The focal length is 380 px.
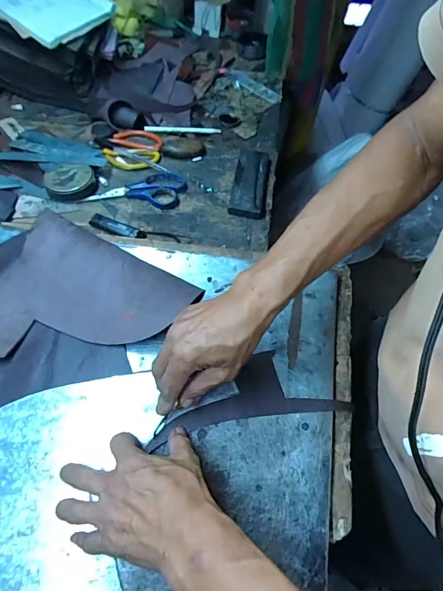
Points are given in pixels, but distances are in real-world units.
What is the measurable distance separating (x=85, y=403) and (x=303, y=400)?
0.238 m

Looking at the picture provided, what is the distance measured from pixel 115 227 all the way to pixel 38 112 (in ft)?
1.186

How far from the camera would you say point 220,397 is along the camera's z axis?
16.48 inches

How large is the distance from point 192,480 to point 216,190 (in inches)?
17.97

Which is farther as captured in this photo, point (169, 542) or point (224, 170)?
point (224, 170)

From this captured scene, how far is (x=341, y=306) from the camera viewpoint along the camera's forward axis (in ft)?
1.574

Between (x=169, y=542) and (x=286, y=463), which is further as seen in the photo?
(x=286, y=463)

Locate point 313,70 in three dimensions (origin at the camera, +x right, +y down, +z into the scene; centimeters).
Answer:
(23.8, -58.1, 99.0)

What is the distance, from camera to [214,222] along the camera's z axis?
591mm

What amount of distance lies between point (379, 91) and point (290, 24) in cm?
119.0

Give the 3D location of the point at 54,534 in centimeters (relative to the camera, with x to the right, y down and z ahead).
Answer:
(-15.3, 21.9, 35.1)

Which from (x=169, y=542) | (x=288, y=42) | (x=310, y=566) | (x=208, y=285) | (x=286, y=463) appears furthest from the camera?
(x=288, y=42)

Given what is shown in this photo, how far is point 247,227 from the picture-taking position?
0.591m

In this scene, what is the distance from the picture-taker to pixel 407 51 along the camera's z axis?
1.637 m

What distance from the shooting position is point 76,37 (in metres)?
0.662

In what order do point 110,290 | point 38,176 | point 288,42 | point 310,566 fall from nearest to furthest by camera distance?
point 310,566 < point 110,290 < point 38,176 < point 288,42

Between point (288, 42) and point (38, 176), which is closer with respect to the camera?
point (38, 176)

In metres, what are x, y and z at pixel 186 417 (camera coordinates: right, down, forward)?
(-0.038, 0.131, 0.409)

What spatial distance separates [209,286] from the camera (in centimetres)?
49.6

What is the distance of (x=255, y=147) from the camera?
0.709 meters

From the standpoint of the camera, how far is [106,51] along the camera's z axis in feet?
2.377

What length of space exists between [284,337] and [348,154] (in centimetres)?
78.4

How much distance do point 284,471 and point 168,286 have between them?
231mm
